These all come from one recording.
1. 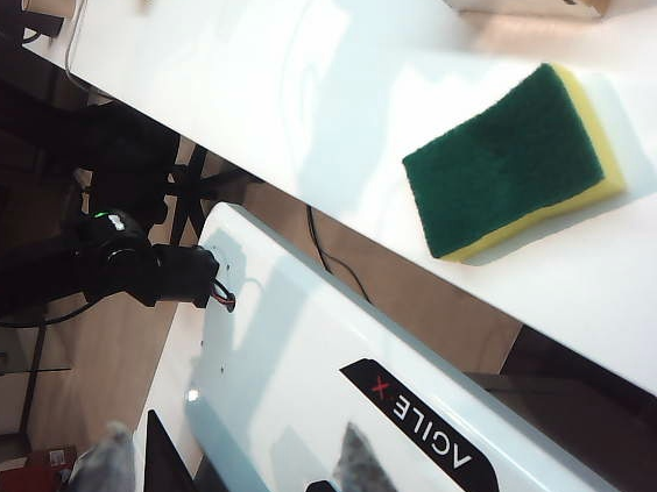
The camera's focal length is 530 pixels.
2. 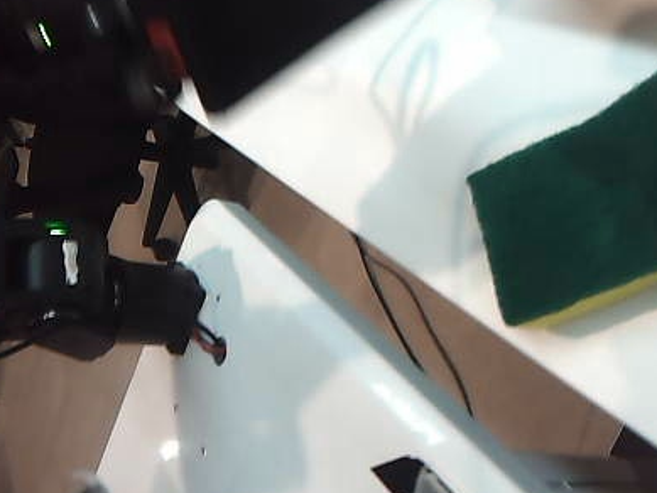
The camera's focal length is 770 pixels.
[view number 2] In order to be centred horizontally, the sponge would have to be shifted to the left.
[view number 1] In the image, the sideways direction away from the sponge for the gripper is left.
